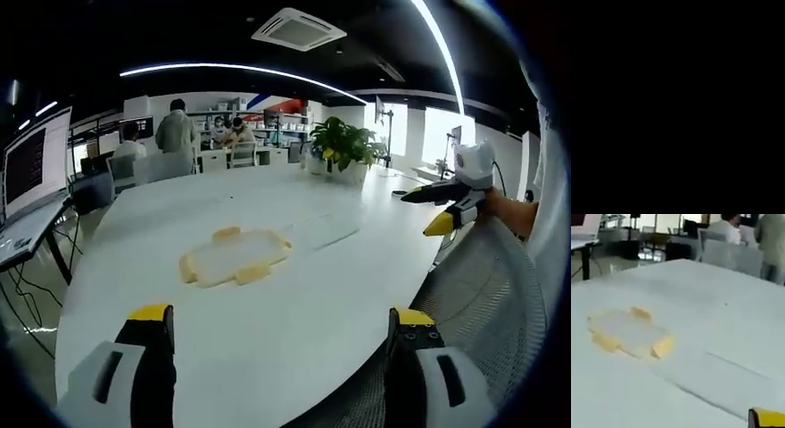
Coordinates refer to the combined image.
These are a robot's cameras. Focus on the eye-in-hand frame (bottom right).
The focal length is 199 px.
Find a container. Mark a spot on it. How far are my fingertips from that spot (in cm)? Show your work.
Where the fingertips would meet: pixel (667, 404), depth ≈ 12.8 cm
Container: pixel (629, 332), depth ≈ 41.4 cm
Forward = object depth - fingertip depth = 41.4 - 12.8 = 28.6 cm
Right of the fingertips ≈ -5.6 cm
Down from the fingertips ≈ -3.5 cm
Total distance = √(forward² + right² + down²) = √(28.6² + (-5.6)² + (-3.5)²) = 29.4 cm
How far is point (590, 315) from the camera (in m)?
0.475
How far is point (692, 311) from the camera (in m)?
0.536
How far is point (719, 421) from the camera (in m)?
0.231
